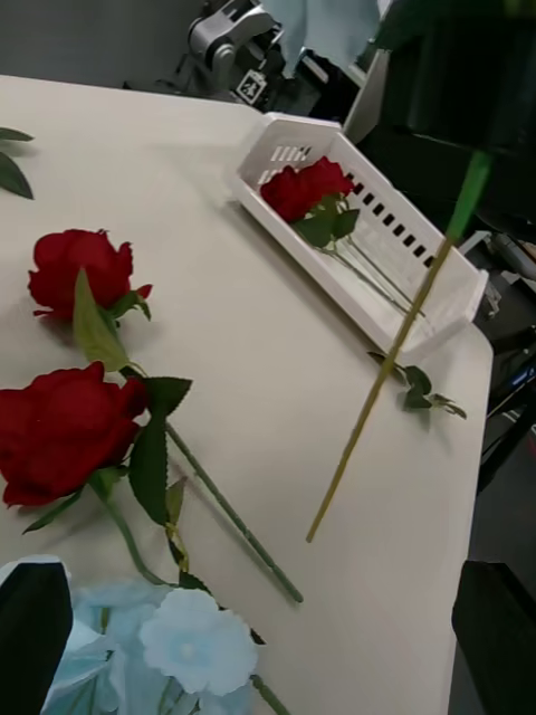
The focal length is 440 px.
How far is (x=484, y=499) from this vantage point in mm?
2002

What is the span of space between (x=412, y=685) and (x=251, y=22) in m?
2.12

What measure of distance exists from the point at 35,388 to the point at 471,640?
219mm

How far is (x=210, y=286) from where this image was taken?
0.47 meters

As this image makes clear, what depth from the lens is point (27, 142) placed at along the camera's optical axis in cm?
43.8

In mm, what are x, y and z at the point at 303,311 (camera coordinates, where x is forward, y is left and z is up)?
(547, -47, 58)

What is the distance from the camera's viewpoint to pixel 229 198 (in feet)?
2.02

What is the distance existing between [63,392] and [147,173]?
0.39m

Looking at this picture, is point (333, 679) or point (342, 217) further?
point (342, 217)

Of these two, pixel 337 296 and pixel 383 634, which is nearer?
pixel 383 634

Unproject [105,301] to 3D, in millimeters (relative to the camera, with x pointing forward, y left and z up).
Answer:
(304, 111, 40)

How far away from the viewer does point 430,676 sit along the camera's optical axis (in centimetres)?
33.3

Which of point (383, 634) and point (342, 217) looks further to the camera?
point (342, 217)

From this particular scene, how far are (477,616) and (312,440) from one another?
0.32 metres

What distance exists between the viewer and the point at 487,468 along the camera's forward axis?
1.33 m

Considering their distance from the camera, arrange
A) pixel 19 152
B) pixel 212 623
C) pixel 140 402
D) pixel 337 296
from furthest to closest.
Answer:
pixel 337 296 > pixel 19 152 > pixel 140 402 > pixel 212 623

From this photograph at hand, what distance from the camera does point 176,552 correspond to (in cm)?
24.7

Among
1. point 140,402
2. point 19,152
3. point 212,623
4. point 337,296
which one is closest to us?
point 212,623

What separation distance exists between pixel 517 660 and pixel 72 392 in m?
0.22

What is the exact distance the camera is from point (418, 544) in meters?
0.41

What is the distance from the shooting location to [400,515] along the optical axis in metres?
0.42

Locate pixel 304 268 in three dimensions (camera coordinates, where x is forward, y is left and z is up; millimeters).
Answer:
(615, -54, 125)

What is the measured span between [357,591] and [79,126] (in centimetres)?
56.5
